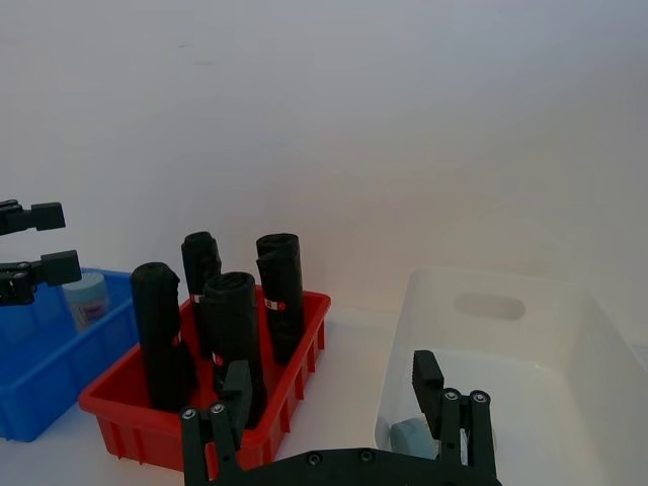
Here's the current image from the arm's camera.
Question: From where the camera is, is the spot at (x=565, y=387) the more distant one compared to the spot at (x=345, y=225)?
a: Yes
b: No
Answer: b

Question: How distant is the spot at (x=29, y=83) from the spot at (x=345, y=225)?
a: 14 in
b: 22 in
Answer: b

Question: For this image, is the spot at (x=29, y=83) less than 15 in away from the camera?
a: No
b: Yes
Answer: a

